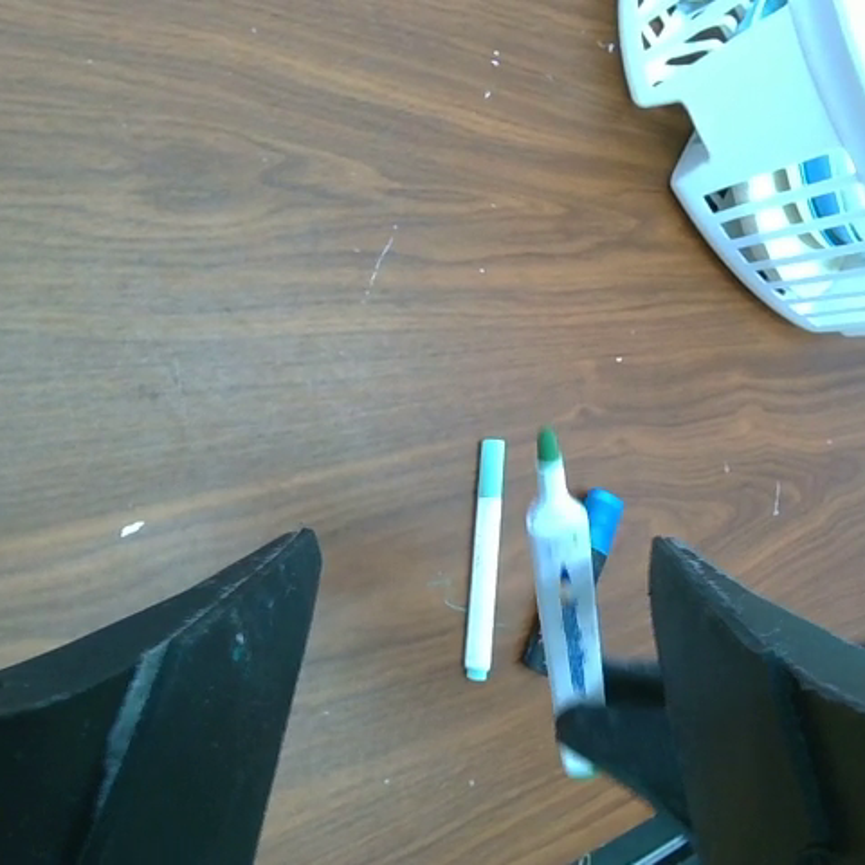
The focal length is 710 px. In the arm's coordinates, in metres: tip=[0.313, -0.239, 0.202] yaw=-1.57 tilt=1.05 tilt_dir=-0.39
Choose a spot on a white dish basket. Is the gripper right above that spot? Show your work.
White dish basket: at (799, 89)
Going straight down, the gripper lands at: (252, 526)
Offset right in the picture ≈ 0.223 m
Offset up in the picture ≈ 0.216 m
Picture right, in the arm's axes = (cos(yaw), sin(yaw)) = (cos(-1.57), sin(-1.57)) = (0.001, -1.000)
Picture up, in the arm's axes = (-sin(yaw), cos(yaw)) = (1.000, 0.001)
Move = offset right × picture right + offset up × picture up = 0.223 × (0.001, -1.000) + 0.216 × (1.000, 0.001) = (0.216, -0.223) m
New position = tip + move = (0.313, -0.239) + (0.216, -0.223) = (0.529, -0.462) m
Distance to move = √(0.216² + (-0.223)²) = 0.310 m
Lined up (within 0.02 m)? 0.310 ≥ 0.02, so no
